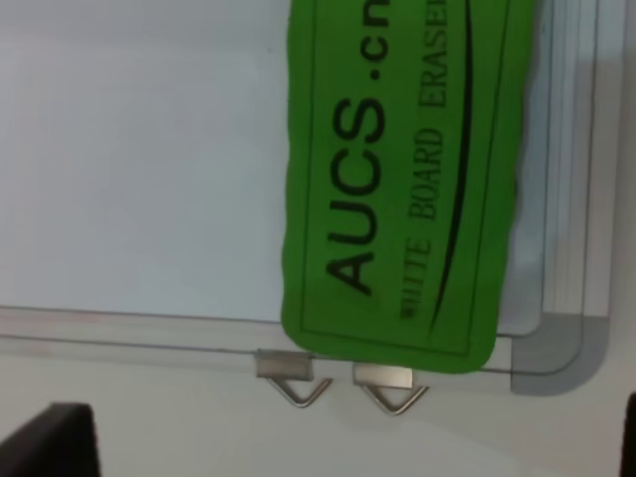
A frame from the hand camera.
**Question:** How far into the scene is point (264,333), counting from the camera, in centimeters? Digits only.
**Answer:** 24.6

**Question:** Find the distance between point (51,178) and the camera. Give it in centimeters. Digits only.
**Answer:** 25.7

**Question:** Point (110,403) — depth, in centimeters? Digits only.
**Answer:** 27.9

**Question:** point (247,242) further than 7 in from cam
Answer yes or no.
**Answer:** Yes

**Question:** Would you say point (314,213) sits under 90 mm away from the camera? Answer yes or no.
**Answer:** No

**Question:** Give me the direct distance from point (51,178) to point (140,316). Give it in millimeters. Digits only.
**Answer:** 54

